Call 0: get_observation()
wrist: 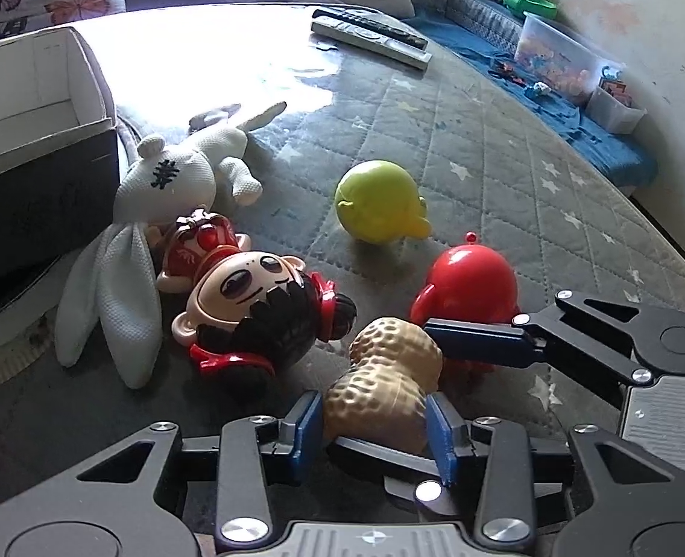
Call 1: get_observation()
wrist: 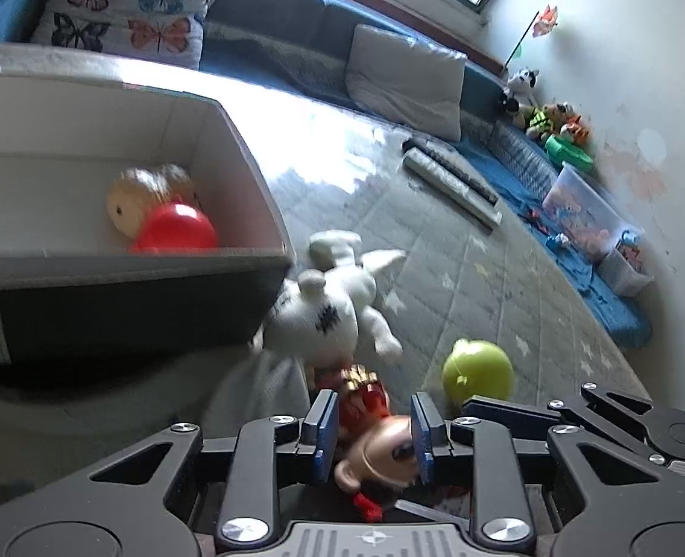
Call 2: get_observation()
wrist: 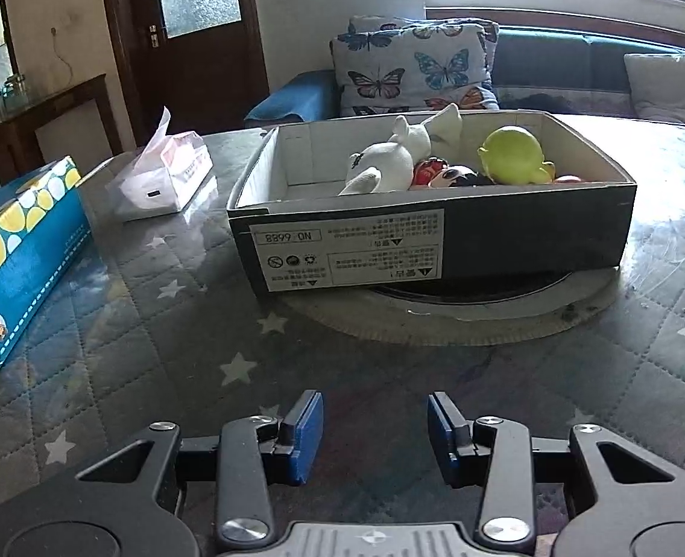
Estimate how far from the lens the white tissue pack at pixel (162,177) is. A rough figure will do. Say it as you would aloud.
Seventeen inches.
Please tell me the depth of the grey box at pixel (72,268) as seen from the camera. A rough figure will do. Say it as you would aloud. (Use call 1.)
Six inches.
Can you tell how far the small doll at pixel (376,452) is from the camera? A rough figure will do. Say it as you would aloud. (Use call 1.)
Eight inches.
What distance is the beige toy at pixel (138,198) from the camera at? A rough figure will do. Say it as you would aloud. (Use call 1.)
Ten inches.
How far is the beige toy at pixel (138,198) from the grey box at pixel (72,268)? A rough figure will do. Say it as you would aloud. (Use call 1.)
Four inches.
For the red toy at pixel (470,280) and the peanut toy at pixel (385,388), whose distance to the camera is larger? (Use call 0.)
The red toy.
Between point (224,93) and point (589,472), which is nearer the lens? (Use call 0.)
Point (589,472).
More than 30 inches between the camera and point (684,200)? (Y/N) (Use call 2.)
N.
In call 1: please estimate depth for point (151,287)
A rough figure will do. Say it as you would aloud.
Seven inches.
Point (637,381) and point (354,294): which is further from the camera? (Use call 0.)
Point (354,294).
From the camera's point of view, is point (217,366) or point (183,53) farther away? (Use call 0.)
Point (183,53).
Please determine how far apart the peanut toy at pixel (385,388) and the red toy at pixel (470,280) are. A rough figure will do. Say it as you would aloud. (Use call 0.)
Three inches.
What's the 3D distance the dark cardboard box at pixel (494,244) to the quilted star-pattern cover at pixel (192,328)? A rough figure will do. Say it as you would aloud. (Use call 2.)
Eight inches.
